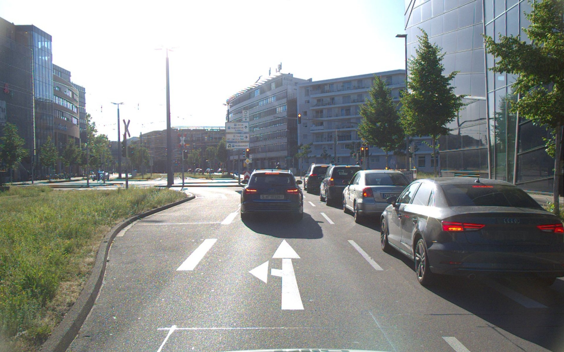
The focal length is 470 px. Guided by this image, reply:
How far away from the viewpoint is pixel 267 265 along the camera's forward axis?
7372 mm

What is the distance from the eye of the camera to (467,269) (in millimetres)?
5634

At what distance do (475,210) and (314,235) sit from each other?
5398 millimetres

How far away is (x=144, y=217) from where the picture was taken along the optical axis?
15136 millimetres

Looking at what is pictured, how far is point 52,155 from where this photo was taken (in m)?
79.3

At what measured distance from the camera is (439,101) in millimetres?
21747

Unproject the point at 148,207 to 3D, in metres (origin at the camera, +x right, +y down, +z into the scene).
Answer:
(-4.99, 1.19, 17.16)

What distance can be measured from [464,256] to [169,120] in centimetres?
4163

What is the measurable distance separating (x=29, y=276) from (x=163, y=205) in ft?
42.1

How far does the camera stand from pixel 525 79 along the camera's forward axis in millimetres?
11973

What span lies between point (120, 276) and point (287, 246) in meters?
3.32

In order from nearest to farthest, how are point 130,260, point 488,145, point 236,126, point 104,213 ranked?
1. point 130,260
2. point 104,213
3. point 488,145
4. point 236,126

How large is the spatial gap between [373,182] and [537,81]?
478cm

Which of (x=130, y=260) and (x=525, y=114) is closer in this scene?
(x=130, y=260)

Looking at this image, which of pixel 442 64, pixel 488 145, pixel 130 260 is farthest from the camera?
pixel 488 145

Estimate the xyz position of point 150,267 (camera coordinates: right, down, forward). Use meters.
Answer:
(-2.10, 1.38, 7.29)

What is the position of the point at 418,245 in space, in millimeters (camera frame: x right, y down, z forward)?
(1882, 995, 6789)

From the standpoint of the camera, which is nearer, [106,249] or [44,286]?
[44,286]

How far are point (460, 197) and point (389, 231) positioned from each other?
8.85 feet

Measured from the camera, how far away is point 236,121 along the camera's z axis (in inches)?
1559

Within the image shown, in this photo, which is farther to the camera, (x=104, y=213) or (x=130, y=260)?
(x=104, y=213)

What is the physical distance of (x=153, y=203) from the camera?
18.1 m

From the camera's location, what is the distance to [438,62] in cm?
2207
